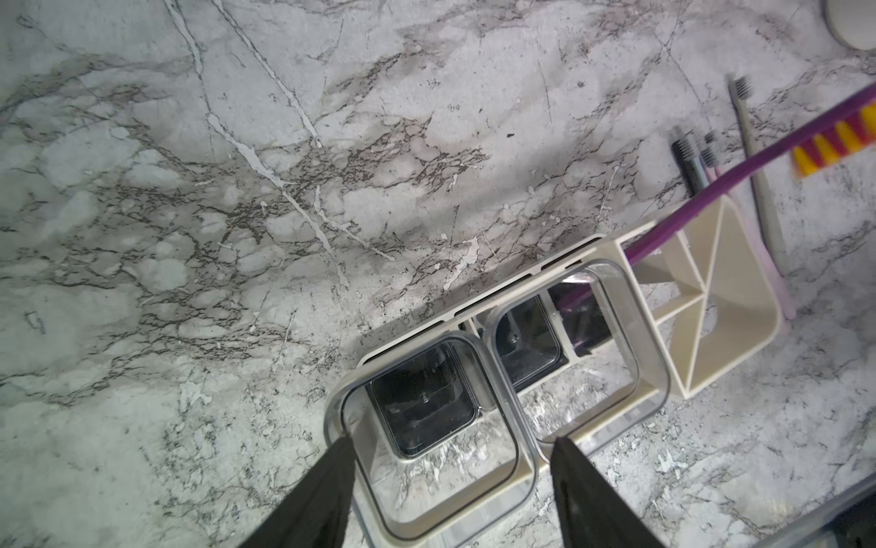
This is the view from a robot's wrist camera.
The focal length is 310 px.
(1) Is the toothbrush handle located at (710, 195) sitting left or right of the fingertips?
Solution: right
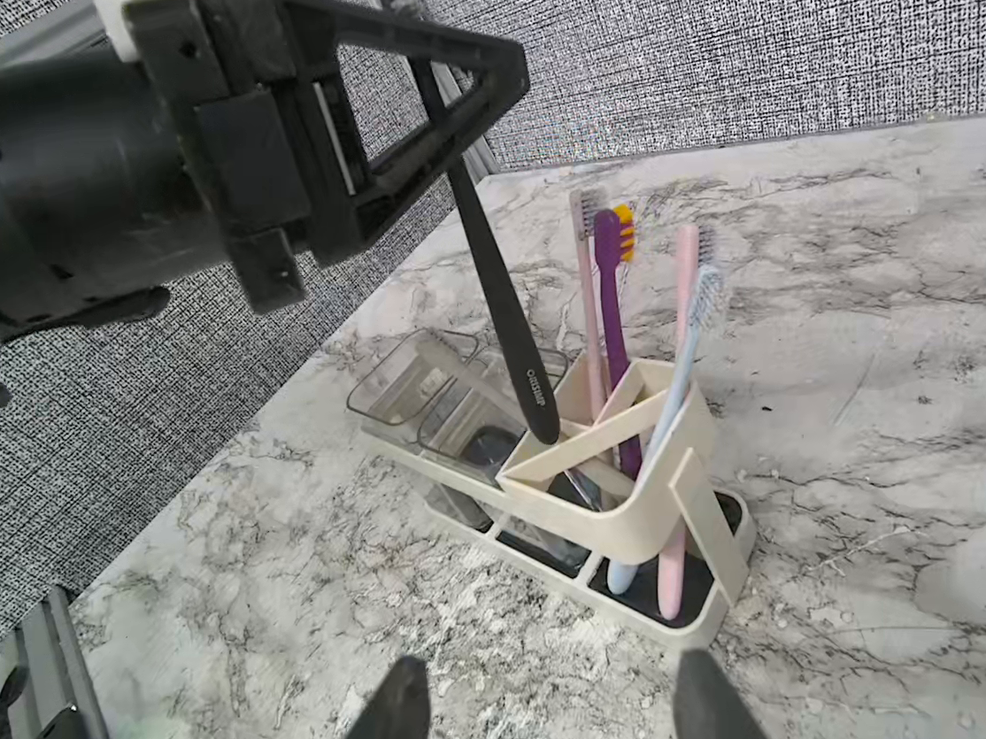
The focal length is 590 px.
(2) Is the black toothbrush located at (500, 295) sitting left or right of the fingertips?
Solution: left
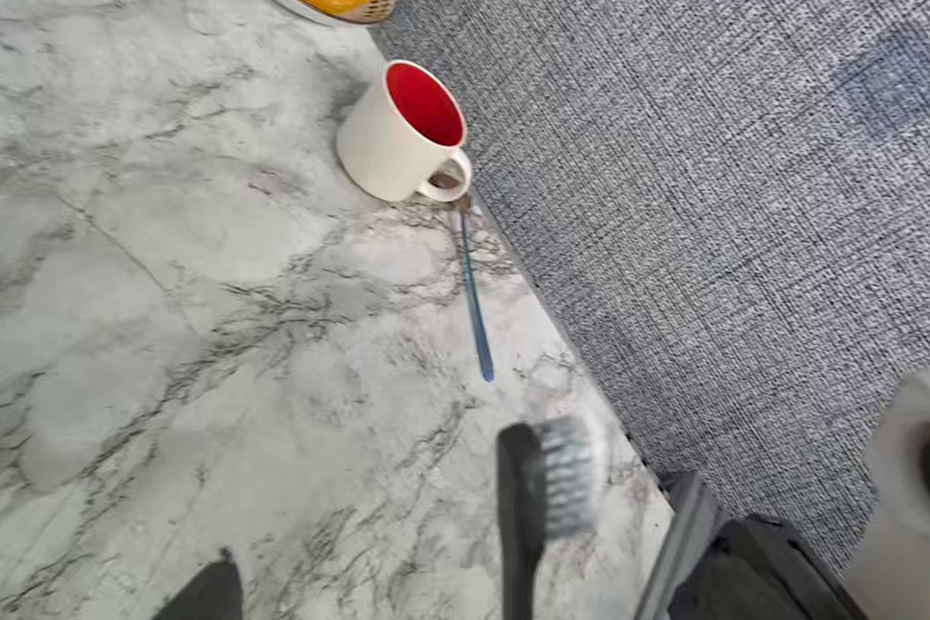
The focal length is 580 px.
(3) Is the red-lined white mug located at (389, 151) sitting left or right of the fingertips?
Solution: left
